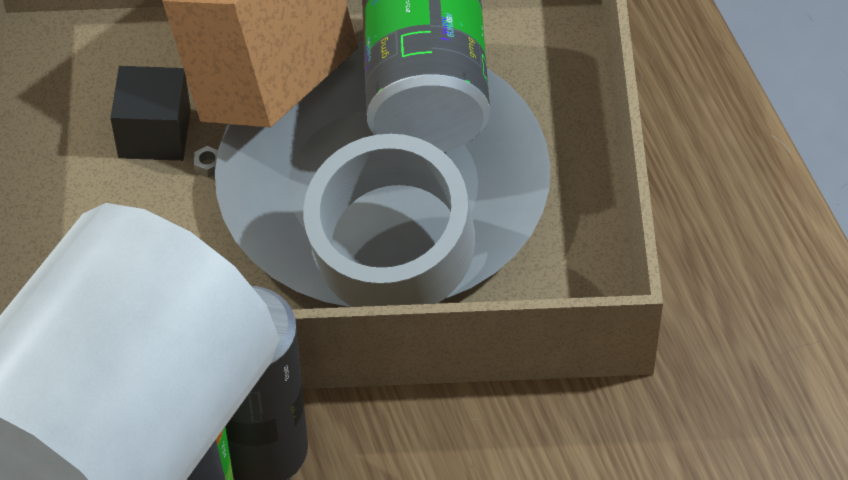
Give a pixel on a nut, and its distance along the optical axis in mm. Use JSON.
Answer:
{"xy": [203, 156], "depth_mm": 1449}

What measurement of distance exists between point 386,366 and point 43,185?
0.26 m

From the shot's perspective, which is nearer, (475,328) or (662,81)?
(475,328)

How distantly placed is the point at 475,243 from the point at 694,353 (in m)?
0.15

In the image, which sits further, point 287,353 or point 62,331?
point 287,353

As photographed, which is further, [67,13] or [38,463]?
[67,13]

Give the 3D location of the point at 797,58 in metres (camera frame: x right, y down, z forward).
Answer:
(0.378, -0.183, 2.364)

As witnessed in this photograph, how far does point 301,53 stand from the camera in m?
1.42

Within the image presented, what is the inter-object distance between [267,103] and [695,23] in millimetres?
303

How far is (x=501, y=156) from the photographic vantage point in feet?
4.72

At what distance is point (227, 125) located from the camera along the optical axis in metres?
1.47

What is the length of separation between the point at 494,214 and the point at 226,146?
0.17 meters

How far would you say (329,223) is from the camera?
1.37 m

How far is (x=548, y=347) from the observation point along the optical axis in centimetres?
133.4

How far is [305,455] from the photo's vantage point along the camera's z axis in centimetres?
132.6

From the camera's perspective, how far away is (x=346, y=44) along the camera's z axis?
57.29 inches

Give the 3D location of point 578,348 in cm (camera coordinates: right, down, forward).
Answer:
(8.8, 6.2, 133.7)

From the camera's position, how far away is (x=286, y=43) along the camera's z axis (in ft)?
4.60
